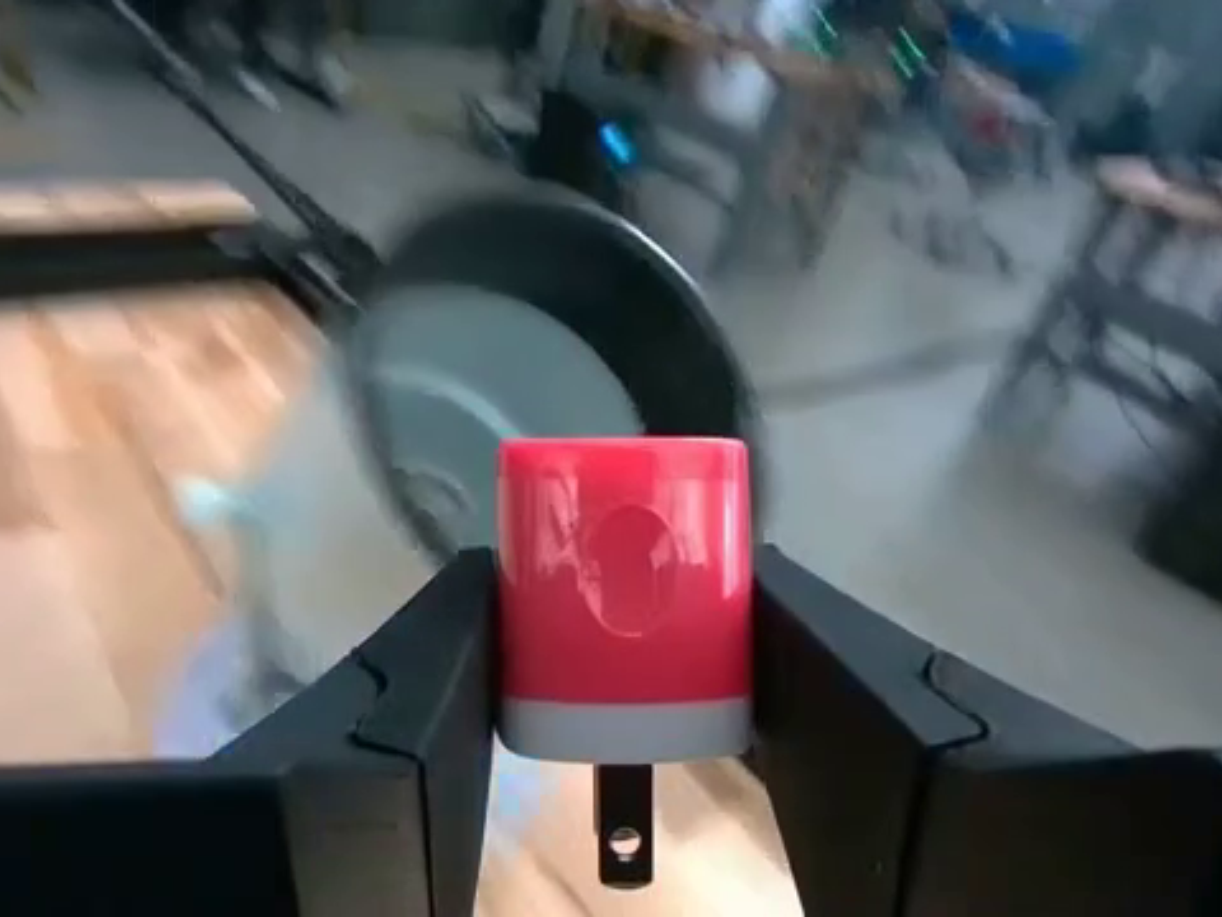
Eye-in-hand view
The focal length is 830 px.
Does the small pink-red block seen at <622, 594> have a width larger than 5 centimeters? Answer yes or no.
no
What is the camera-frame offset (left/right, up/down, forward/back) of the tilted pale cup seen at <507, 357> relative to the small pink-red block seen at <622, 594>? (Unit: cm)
left: 2.0; up: 4.0; forward: 13.7
